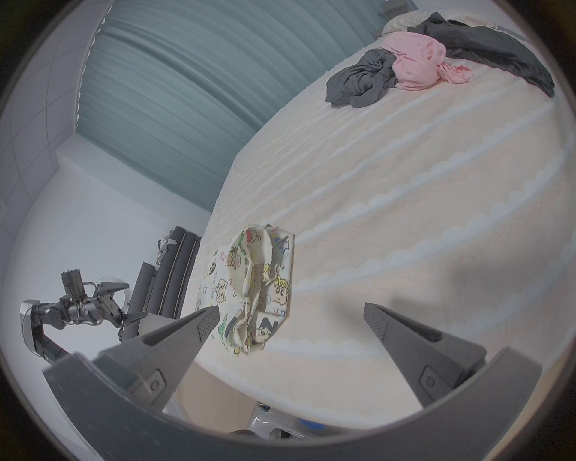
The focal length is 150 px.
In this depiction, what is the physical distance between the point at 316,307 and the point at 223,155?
1903 mm

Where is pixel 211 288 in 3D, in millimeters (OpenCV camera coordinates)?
(-175, 132, 323)

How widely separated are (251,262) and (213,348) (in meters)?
0.24

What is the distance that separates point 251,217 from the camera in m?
0.41

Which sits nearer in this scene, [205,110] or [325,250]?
[325,250]

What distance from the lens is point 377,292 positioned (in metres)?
0.13

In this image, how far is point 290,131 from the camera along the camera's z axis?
52.4 centimetres

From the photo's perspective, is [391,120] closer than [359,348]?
No

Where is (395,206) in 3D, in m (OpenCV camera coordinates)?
(0.122, -0.027, 0.152)

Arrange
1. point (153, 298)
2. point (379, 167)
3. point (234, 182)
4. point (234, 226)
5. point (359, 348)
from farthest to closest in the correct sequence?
1. point (153, 298)
2. point (234, 182)
3. point (234, 226)
4. point (379, 167)
5. point (359, 348)

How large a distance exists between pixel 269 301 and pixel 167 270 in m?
2.04

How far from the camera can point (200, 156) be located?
1.60 m

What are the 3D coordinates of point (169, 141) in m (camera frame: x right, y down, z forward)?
(-1.380, -1.042, 1.376)

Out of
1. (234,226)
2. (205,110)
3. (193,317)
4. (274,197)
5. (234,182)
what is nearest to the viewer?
(193,317)

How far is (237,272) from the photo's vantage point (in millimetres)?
233

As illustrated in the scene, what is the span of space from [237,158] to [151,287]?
5.763 feet

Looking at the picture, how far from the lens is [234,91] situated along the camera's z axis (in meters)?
1.06

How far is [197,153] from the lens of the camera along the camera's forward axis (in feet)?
5.11

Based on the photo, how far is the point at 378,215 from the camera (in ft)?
0.54

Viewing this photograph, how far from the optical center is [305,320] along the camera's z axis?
0.556ft

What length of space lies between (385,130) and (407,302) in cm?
25.8

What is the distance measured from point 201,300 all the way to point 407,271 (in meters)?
0.42

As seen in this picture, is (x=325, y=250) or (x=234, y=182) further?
(x=234, y=182)
